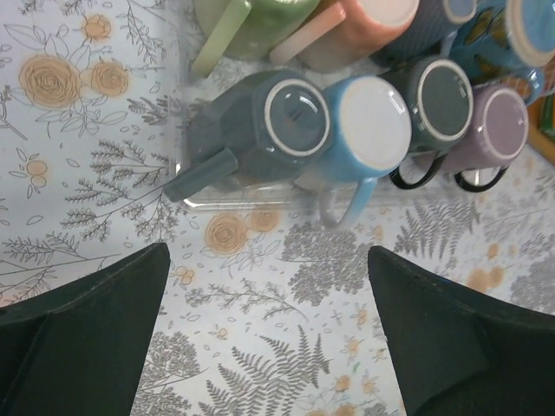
In which direction, leftward or rightward from the camera, would a sideways sweep of the purple mug at [494, 140] bring it into contact with the green mug at [244, 29]?
leftward
If the wrist camera were rolled a half turn about its viewing axis before the shot, which side of the purple mug at [494, 140] would the light blue mug at [370, 119] appear on, left or right?
right
If a robot asked for the rightmost of the pink mug at [343, 30] and the green mug at [244, 29] picked the pink mug at [343, 30], did it make a mistake?
no
In a top-bottom mirrored copy of this photo, which side shows the light blue mug at [370, 119], left or right?
right
Would nudging the pink mug at [343, 30] a little to the right in the camera's view make the gap between the pink mug at [343, 30] and the gripper larger or smaller?
larger
